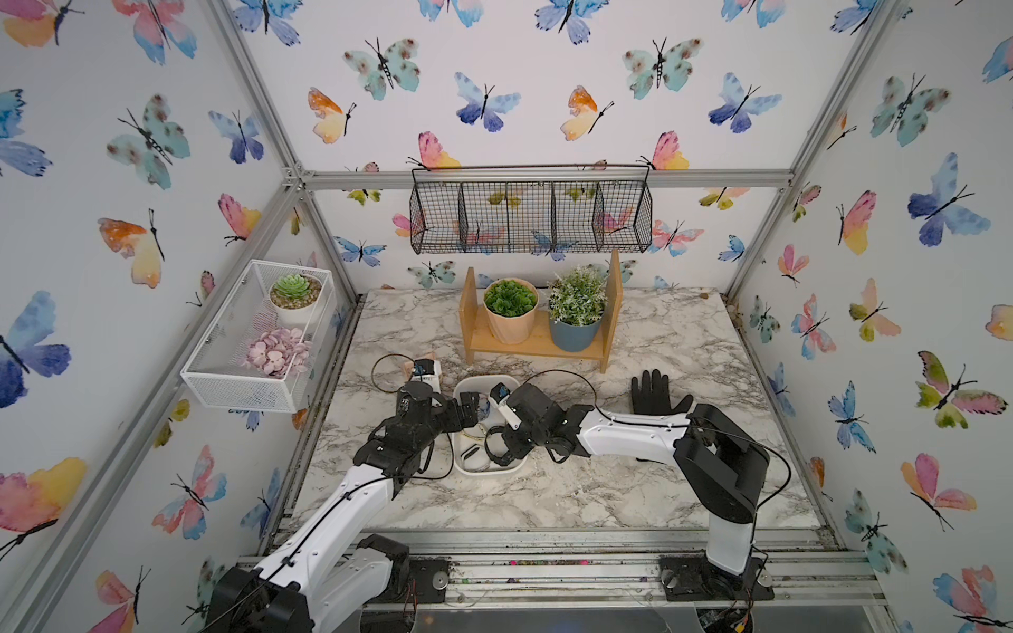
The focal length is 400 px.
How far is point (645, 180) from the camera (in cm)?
93.3
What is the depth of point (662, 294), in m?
1.242
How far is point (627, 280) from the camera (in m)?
1.249
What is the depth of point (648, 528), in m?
0.823
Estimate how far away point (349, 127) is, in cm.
88.5
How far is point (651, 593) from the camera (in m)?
0.743
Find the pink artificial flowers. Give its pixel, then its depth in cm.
(279, 352), 63.4 cm
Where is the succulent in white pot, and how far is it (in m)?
(294, 297), 0.725 m
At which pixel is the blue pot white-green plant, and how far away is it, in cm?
(576, 301), 89.8 cm
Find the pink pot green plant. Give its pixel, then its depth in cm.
(510, 303), 94.6 cm
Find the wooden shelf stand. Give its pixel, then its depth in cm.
(478, 342), 102.2 cm
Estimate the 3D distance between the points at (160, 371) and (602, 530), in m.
0.818
